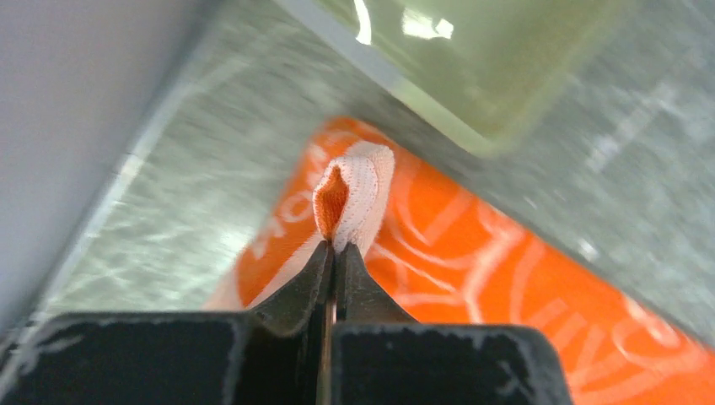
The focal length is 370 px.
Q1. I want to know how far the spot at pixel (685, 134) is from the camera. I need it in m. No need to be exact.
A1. The camera is 0.27 m from the spot at pixel (685, 134).

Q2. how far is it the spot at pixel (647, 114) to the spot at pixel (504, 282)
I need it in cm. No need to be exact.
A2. Roughly 16 cm.

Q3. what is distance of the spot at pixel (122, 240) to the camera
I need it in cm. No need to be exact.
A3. Somewhere near 29 cm.

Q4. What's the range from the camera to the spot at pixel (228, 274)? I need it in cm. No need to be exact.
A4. 30 cm.

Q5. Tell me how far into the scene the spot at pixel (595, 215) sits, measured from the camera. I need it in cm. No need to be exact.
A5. Approximately 28 cm.

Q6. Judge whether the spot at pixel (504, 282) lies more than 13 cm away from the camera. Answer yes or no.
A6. yes

